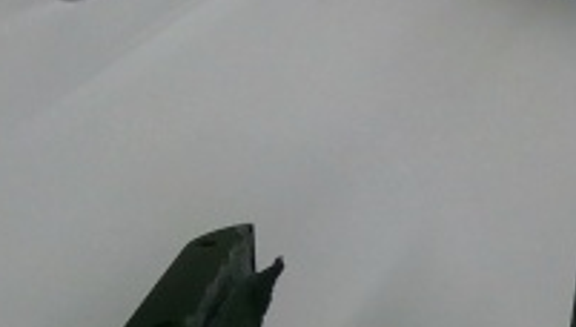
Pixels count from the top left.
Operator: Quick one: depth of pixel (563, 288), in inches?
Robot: Approx. 7.6 inches
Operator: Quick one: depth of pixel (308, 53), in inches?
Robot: Approx. 10.3 inches
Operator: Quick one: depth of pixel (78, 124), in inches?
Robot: Approx. 9.0 inches
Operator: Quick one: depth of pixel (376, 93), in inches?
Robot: Approx. 9.7 inches
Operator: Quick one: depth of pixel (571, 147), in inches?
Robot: Approx. 9.3 inches
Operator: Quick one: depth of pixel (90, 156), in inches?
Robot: Approx. 8.7 inches
